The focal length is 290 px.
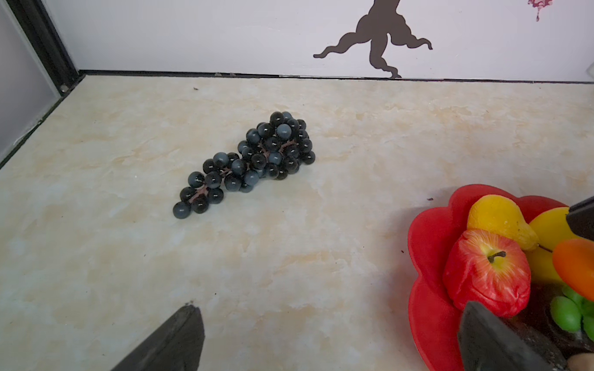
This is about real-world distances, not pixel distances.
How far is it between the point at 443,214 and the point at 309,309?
16.3cm

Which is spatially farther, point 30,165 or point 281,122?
point 30,165

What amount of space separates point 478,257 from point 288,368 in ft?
0.596

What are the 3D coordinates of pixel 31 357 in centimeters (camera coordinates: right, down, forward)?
(-20.4, 12.3, 26.1)

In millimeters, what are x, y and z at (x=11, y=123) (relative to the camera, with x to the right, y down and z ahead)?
(-415, -88, 466)

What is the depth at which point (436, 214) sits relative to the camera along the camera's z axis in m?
0.291

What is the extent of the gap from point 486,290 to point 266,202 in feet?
0.785

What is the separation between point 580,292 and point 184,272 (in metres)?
0.327

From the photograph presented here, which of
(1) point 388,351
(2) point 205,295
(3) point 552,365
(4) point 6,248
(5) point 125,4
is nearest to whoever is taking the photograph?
(3) point 552,365

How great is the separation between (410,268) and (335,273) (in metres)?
0.080

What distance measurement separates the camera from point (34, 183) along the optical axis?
0.374 metres

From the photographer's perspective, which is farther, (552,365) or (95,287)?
(95,287)

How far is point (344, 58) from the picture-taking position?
0.569 m

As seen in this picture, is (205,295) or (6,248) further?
(6,248)

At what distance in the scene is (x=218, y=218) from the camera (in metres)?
0.344

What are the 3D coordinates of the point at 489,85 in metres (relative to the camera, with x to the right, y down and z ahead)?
(0.407, -0.196, 0.559)

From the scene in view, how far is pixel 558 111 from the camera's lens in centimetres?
50.7

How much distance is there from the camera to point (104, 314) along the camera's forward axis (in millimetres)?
281

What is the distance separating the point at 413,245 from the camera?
0.269 meters

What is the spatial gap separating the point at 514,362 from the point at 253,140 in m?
0.320

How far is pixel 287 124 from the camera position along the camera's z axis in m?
0.353

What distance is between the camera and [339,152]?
0.420 m

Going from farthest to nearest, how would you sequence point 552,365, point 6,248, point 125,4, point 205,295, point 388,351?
point 125,4 → point 6,248 → point 205,295 → point 388,351 → point 552,365
